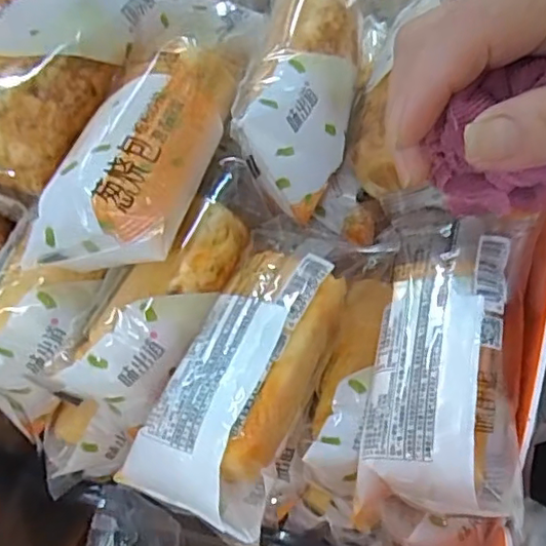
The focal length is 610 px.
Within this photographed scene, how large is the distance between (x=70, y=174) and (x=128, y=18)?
92mm

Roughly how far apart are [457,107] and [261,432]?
0.141 meters

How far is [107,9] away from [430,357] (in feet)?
0.694

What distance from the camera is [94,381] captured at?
0.251 m

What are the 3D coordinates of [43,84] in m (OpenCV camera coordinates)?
(-0.095, -0.079, 0.283)

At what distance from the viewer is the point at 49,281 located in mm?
278

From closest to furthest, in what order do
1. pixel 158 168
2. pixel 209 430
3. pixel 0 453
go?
1. pixel 209 430
2. pixel 158 168
3. pixel 0 453

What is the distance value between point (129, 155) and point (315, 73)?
94 millimetres

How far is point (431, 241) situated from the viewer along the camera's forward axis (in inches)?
10.22

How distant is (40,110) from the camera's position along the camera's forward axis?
0.279 meters

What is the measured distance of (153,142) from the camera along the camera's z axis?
0.852 feet

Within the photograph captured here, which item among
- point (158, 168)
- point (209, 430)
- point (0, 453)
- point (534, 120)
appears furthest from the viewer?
point (0, 453)

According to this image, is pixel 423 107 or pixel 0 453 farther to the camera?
pixel 0 453

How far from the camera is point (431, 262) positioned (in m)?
0.253

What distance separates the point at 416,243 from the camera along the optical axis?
0.265m

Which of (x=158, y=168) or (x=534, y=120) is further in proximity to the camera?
(x=158, y=168)

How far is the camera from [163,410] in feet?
0.818

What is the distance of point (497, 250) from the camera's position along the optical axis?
0.244 m

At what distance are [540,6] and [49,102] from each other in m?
0.200

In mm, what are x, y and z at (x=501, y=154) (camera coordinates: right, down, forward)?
(74, -38, 191)

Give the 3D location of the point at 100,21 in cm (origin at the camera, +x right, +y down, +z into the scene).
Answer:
(-7.4, -11.0, 29.5)

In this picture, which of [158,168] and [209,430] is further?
[158,168]
